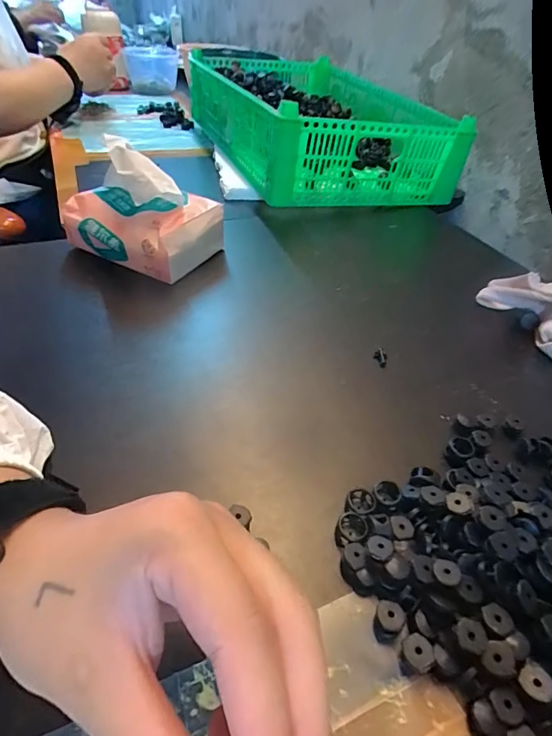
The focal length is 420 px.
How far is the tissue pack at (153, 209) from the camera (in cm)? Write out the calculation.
Edge pixels: (77, 192), (200, 266)
Actual size ~ 14.4 cm
Size in the image = sqrt((200 - 77)**2 + (266 - 192)**2) = 144 px
Depth = focal length * actual size / size in the image = 420 * 14.4 / 144 = 42.0 cm
